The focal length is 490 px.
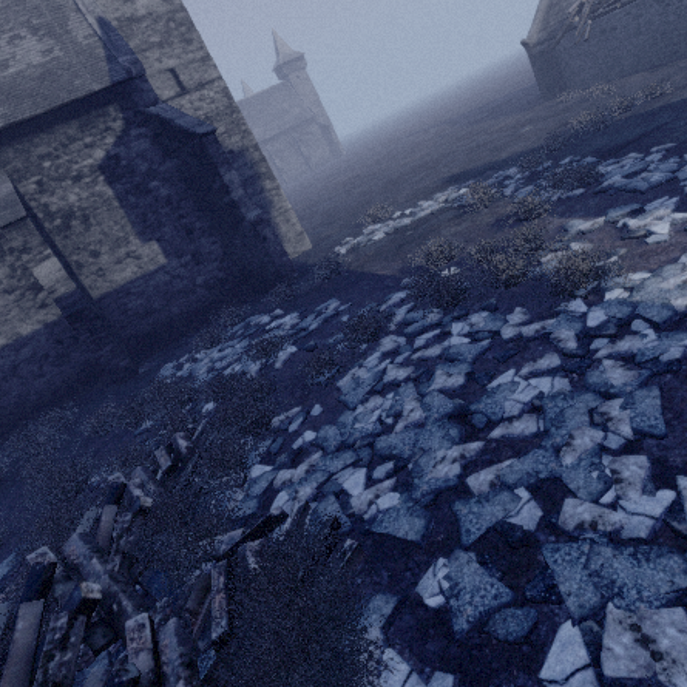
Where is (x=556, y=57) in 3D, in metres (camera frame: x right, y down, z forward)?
(10.71, -14.35, 22.61)

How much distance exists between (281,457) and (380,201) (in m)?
16.2

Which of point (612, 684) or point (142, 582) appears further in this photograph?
point (142, 582)

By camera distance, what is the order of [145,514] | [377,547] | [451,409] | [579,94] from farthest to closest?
[579,94] → [145,514] → [451,409] → [377,547]

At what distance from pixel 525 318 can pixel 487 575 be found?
3684 millimetres

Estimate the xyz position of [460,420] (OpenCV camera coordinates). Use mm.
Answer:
(1323, 830, 5494)

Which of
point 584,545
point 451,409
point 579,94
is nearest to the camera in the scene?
point 584,545

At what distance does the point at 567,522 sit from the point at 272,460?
4.01 metres

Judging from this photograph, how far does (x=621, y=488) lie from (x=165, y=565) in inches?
183

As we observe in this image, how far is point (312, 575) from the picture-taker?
4.33 meters

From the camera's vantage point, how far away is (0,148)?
42.3 ft

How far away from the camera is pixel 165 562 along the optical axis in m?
5.77

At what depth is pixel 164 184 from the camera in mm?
14316

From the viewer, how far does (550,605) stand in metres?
3.39

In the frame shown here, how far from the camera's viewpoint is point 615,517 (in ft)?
11.6

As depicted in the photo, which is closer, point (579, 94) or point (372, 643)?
point (372, 643)

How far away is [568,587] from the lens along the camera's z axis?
333cm

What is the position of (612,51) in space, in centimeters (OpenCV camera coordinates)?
(1210, -1314, 2004)

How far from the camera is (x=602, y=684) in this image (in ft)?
9.47

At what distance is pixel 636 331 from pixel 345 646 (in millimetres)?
4187

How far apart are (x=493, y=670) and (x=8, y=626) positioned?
517cm

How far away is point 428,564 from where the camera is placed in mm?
4168

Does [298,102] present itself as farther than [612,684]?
Yes
